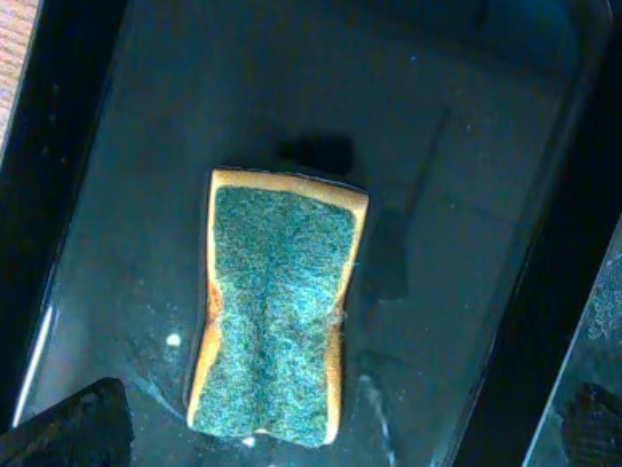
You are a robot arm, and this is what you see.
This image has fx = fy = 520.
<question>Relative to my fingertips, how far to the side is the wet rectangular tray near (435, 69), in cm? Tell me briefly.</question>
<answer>Probably 3.3 cm right.</answer>
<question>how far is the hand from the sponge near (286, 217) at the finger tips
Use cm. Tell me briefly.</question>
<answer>8.7 cm in a straight line.</answer>
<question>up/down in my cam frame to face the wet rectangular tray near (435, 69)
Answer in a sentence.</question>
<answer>Go up.</answer>
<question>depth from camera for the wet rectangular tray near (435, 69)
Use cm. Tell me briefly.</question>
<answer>19.6 cm.</answer>
